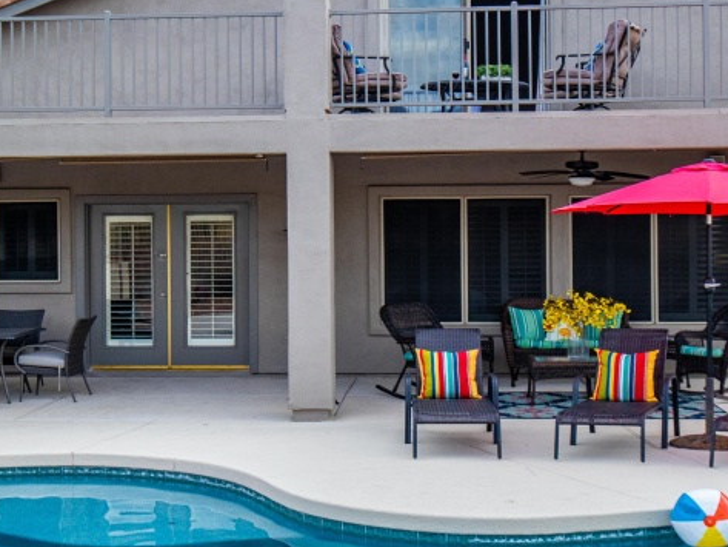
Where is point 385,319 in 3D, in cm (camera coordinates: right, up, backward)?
(24, -52, -1120)

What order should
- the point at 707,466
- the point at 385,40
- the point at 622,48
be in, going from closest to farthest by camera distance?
1. the point at 707,466
2. the point at 622,48
3. the point at 385,40

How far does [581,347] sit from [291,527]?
4.74 meters

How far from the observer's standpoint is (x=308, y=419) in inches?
379

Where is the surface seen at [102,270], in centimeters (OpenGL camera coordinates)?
(-338, 4, -1289)

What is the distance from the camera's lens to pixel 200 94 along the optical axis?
12.4 metres

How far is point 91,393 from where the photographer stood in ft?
37.0

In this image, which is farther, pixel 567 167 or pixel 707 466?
pixel 567 167

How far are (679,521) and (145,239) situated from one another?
8530 mm

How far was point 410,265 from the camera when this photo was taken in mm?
12651

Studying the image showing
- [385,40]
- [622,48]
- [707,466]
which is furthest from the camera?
[385,40]

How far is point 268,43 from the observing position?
1227cm

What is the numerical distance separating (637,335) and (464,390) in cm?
155

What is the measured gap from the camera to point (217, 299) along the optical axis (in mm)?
12824

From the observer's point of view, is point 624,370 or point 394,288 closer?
point 624,370

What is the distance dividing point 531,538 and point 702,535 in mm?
1027

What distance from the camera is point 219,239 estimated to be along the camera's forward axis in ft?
42.1

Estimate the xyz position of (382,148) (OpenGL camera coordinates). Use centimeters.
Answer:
(18, 121, -964)

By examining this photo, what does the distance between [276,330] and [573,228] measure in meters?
3.99

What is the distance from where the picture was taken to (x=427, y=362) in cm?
859

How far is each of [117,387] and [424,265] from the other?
4.04 metres

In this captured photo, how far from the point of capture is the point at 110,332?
1292 centimetres

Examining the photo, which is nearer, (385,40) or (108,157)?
(108,157)
